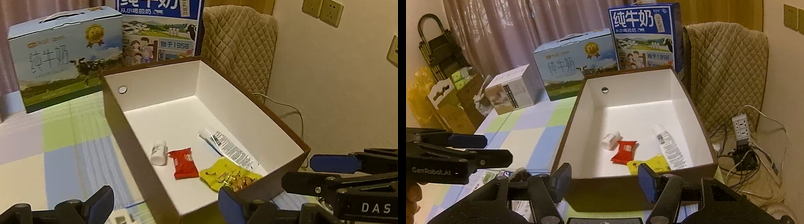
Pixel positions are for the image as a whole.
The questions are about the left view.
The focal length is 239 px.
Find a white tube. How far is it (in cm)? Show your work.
Location: (228, 147)
Opposite edges: (203, 129), (256, 171)
Apparent size = sqrt((256 - 203)^2 + (171 - 129)^2) = 68 px
Actual size: about 13.9 cm
Distance from the camera = focal length * actual size / apparent size = 239 * 13.9 / 68 = 48.9 cm
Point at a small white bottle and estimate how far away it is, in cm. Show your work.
Location: (159, 152)
Opposite edges: (157, 166), (159, 141)
Apparent size = sqrt((159 - 157)^2 + (166 - 141)^2) = 25 px
Actual size: about 4.5 cm
Distance from the camera = focal length * actual size / apparent size = 239 * 4.5 / 25 = 43.0 cm
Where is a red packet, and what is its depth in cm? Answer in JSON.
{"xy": [184, 163], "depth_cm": 42.6}
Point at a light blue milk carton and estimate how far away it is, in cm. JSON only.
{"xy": [65, 58], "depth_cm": 49.4}
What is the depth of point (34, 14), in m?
1.12
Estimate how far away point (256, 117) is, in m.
0.44
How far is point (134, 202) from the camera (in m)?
0.38
